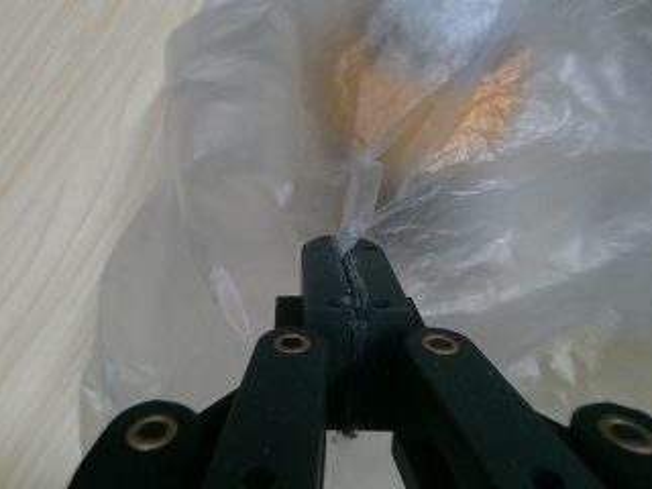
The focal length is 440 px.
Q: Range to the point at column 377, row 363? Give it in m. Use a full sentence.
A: The point at column 377, row 363 has a depth from the camera of 0.08 m.
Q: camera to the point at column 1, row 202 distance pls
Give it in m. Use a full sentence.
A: The camera's distance to the point at column 1, row 202 comes out to 0.23 m.
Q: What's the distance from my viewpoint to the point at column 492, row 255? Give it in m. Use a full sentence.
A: The picture puts the point at column 492, row 255 at a depth of 0.23 m.
